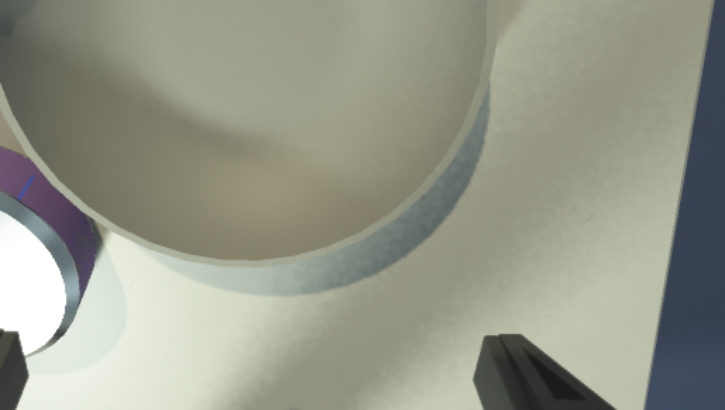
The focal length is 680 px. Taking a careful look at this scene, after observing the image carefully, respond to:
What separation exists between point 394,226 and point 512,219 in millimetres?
46

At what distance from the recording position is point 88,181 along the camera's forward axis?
0.725 feet

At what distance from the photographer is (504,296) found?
0.983ft

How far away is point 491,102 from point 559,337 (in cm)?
12.0

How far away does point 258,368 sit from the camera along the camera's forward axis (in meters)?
0.31

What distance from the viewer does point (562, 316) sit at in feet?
1.01

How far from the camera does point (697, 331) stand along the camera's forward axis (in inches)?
58.33

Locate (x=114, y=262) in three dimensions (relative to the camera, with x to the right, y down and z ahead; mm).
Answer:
(-102, 24, 272)

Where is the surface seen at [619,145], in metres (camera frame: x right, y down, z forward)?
(0.093, -0.021, 0.268)

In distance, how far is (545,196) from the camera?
27.6 centimetres

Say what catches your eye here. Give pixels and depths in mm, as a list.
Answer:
- bowl (239, 71): 233 mm

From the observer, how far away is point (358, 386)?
0.32 meters

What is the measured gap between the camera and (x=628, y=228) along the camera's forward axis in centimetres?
28.7
